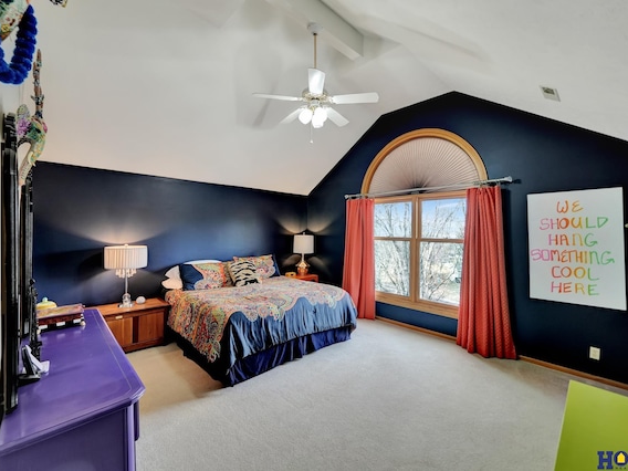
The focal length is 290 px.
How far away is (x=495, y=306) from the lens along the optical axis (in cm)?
328

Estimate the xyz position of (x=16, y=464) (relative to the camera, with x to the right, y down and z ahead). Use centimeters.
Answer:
(-95, 73, 94)

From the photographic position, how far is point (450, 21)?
1.91 m

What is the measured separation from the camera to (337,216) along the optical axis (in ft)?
17.3

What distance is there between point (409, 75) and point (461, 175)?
4.50 ft

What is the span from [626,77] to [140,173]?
14.9ft

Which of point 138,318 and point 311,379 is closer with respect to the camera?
point 311,379

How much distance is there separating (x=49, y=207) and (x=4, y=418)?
3.03m

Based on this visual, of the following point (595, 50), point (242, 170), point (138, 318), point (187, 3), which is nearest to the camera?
point (595, 50)

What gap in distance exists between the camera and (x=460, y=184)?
146 inches

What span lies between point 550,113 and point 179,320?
4386 millimetres

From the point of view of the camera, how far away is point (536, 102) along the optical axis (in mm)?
2724

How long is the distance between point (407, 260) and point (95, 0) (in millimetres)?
4249

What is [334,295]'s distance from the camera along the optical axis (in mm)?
3660

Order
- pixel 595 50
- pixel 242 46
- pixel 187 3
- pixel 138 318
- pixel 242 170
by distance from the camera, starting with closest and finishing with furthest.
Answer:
pixel 595 50 < pixel 187 3 < pixel 242 46 < pixel 138 318 < pixel 242 170

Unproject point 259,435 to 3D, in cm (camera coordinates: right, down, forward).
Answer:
(-38, 138, 204)

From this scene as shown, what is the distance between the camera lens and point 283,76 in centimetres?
323

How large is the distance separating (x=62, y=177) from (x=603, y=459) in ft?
15.3

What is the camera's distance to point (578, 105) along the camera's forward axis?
2.36 meters

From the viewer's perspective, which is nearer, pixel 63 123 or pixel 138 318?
pixel 63 123

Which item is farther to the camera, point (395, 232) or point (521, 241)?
point (395, 232)

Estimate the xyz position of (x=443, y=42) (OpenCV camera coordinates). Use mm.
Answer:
(999, -1484, 2267)

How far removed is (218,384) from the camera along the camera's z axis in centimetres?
271
